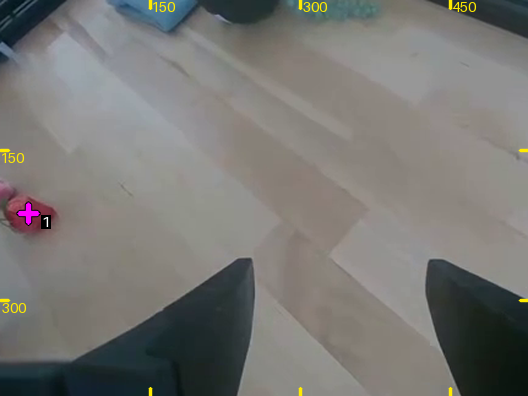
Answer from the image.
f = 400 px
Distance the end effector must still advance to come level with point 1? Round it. 24 cm
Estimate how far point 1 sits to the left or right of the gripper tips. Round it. Left 27 cm
